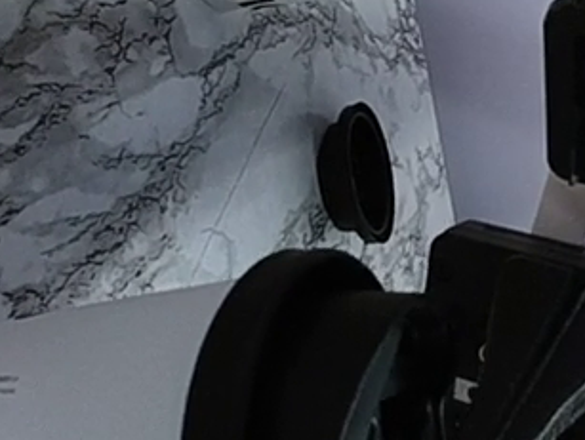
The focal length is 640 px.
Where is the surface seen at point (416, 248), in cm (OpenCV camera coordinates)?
(10.7, 2.5, 55.0)

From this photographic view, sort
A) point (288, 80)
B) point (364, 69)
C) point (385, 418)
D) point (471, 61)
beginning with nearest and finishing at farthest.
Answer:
1. point (385, 418)
2. point (288, 80)
3. point (364, 69)
4. point (471, 61)

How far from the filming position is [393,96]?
53.2 cm

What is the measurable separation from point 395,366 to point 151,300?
0.157 ft

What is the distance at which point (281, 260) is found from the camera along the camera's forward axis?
0.353 ft

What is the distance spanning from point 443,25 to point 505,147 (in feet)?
0.506

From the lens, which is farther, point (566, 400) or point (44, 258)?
point (44, 258)

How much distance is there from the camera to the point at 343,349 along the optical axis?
0.097 m

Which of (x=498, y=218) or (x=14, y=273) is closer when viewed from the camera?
(x=14, y=273)

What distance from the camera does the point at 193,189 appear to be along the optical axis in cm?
27.1

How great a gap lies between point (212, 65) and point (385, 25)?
0.934 ft

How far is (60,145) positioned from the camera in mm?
205

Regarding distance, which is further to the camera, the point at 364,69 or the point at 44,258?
the point at 364,69

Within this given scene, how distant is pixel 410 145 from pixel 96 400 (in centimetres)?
48.4

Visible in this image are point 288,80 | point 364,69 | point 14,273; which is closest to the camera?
point 14,273

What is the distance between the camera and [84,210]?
21.4cm

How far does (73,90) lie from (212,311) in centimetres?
13.8

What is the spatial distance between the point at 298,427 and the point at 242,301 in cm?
2.1

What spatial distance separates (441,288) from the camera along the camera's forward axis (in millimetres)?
184

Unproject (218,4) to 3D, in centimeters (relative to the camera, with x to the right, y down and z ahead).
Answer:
(-3.7, -10.0, 29.1)

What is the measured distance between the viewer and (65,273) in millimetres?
203

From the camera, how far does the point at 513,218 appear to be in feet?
2.313

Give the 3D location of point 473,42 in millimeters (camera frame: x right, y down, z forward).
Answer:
(194, -196, 669)
